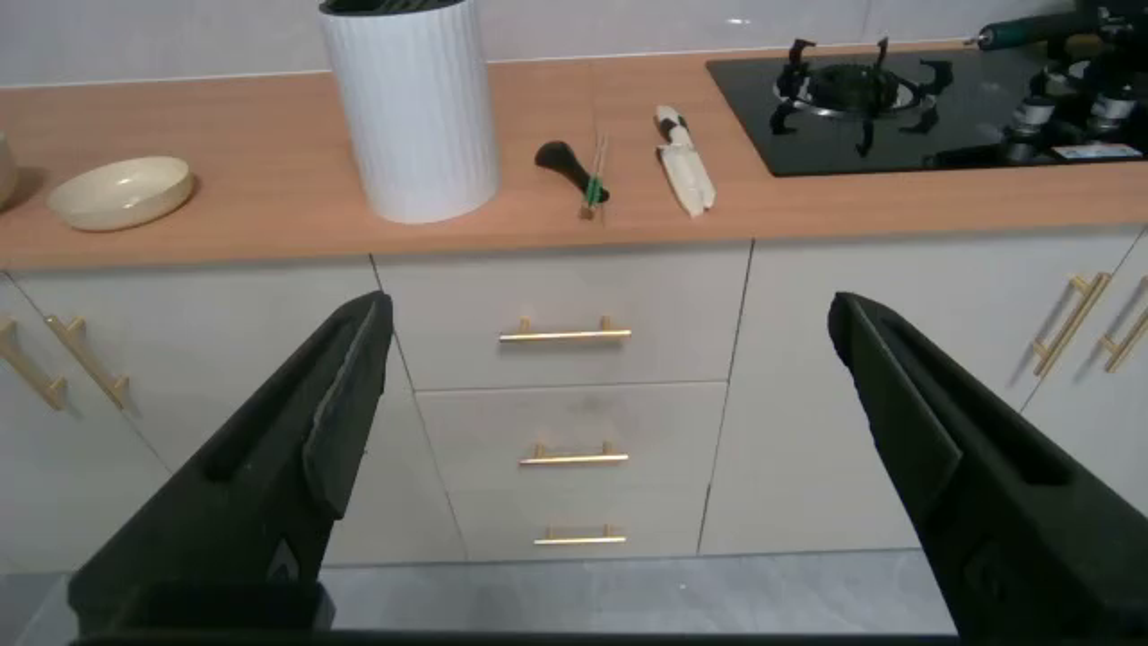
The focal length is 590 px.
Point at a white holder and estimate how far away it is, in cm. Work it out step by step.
Pixel: (409, 108)
Opposite edges: (346, 116), (488, 94)
Size in pixels = √((488 − 346)² + (116 − 94)²) = 144 px
Real size ≈ 12.8 cm
Distance = focal length × real size ÷ size in pixels = 590 × 12.8 ÷ 144 = 52.4 cm
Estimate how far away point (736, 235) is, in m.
0.55
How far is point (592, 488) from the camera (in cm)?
83.9
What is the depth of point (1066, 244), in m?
0.58
